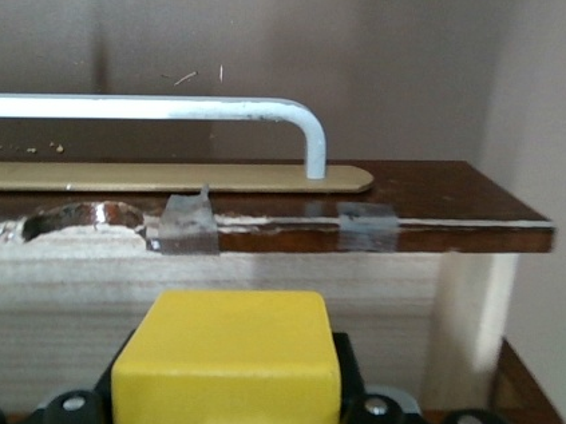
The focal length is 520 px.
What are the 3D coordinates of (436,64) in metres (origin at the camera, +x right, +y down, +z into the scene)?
(0.104, -0.100, 0.345)

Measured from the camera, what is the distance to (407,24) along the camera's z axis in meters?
0.33

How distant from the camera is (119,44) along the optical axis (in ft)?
1.08

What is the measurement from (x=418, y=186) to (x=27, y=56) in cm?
26.7

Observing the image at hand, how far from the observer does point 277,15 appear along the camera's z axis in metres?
0.33

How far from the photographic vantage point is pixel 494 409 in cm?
23.0

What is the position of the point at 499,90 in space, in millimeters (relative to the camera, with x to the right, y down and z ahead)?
(150, -85, 355)

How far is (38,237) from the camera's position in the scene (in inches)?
7.03

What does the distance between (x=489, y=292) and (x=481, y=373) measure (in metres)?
0.04

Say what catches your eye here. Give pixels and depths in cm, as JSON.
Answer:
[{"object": "block", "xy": [225, 385], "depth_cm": 12.0}, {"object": "handle", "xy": [106, 111], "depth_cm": 19.0}]

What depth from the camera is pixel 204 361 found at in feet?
0.40

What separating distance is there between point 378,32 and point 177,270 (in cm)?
20.2

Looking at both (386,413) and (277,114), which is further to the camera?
(277,114)

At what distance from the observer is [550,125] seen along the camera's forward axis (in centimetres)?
36.7

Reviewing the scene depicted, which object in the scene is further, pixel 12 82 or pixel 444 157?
pixel 444 157

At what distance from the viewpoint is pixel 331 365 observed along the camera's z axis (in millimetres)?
124

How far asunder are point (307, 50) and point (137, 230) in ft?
0.66

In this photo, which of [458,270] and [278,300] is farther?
[458,270]
